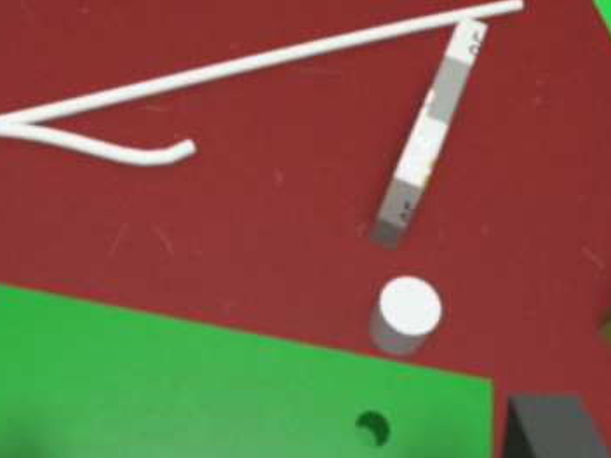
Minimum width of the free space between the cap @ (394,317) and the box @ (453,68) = 0.022 metres
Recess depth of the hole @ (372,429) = 0.017 metres
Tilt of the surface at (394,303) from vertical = 90°
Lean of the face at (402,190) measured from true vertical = 1°
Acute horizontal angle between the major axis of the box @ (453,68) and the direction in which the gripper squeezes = 67°
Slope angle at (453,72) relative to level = 0°
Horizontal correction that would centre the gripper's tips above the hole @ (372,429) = 0.040 metres
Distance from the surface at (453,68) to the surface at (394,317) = 0.098 metres
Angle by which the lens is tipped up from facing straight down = 29°
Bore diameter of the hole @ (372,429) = 0.009 metres
